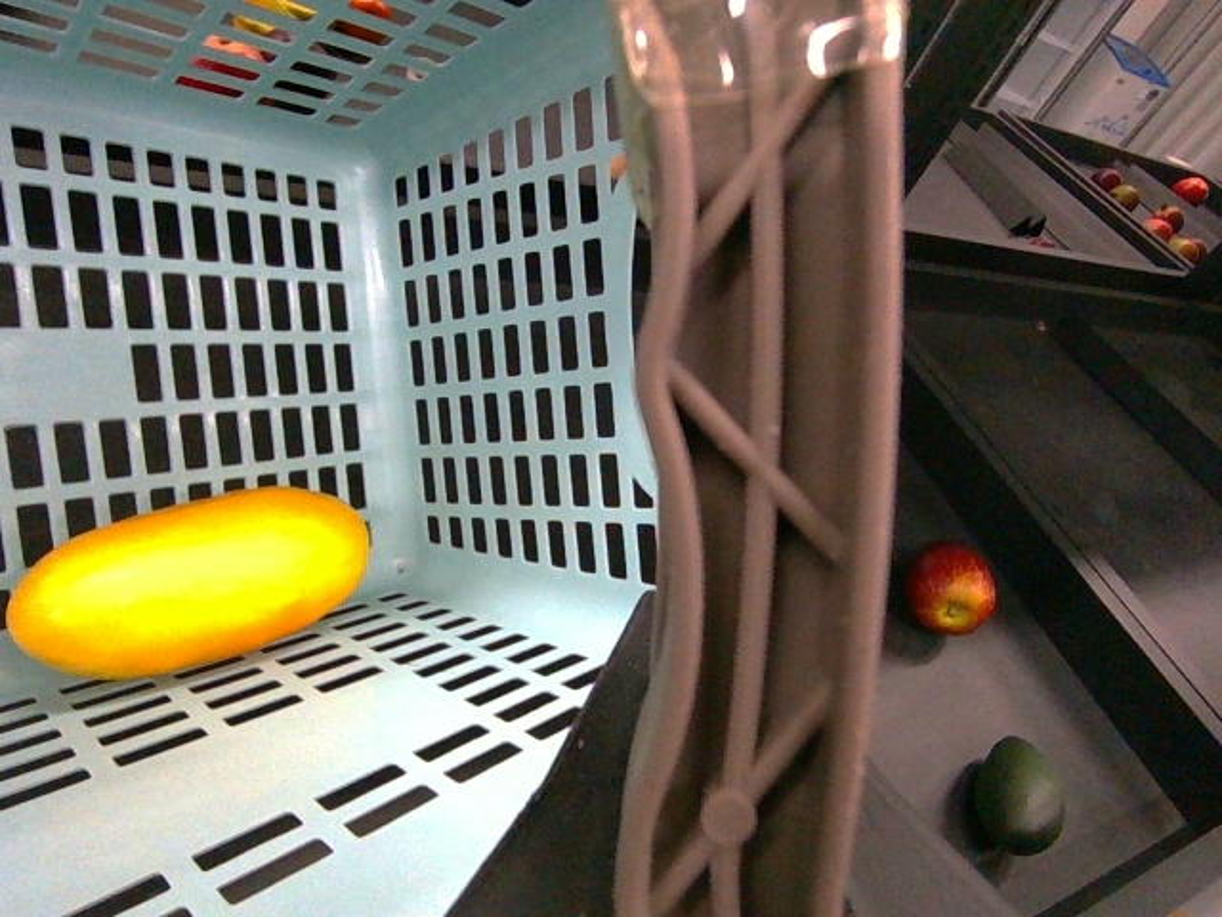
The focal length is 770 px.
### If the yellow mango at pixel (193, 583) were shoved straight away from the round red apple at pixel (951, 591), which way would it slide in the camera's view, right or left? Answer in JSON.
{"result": "left"}

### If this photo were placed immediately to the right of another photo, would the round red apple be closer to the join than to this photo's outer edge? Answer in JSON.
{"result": "no"}

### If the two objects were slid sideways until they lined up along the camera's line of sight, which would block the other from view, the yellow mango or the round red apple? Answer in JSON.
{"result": "the yellow mango"}

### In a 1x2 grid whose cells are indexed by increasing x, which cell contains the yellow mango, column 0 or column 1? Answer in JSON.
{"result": "column 0"}

